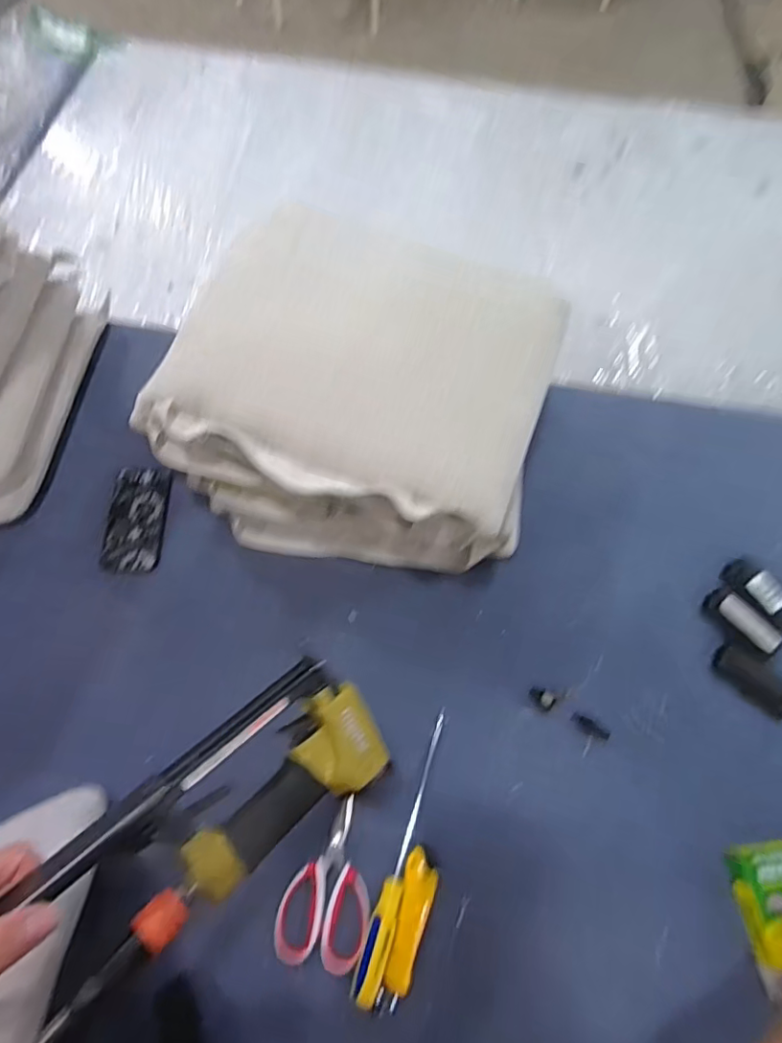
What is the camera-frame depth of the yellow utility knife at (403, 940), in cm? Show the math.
Opposite edges: (427, 853), (387, 1012)
Physical size across the line of sight ~ 18.3 cm
Size in the image = sqrt((427 - 387)**2 + (1012 - 853)**2) = 164 px
Focal length ~ 550 px
Depth = focal length * physical size / size in the image = 550 * 18.3 / 164 = 61.4 cm
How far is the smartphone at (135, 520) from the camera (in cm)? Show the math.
Opposite edges: (144, 467), (127, 574)
Physical size across the line of sight ~ 15.7 cm
Size in the image = sqrt((144 - 127)**2 + (574 - 467)**2) = 108 px
Depth = focal length * physical size / size in the image = 550 * 15.7 / 108 = 80.0 cm
